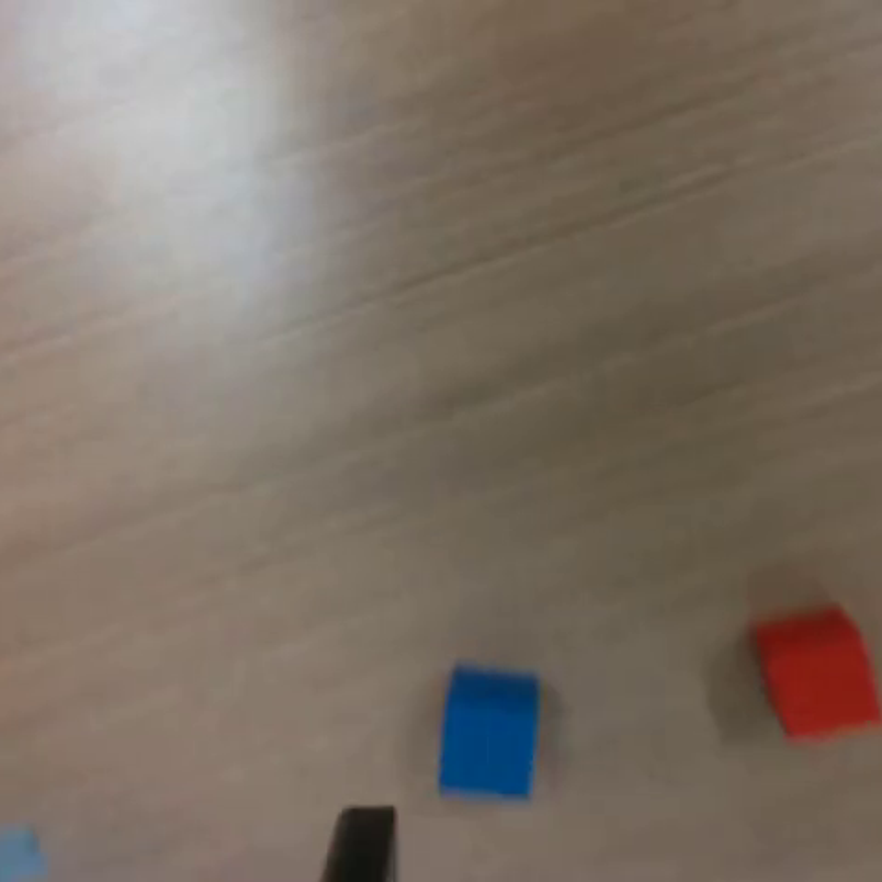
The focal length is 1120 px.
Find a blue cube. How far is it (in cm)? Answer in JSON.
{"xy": [491, 712], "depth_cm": 30.5}
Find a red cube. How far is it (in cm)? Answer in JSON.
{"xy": [813, 656], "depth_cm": 30.0}
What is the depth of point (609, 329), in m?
0.316
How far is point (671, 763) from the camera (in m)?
0.332
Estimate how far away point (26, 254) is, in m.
0.318
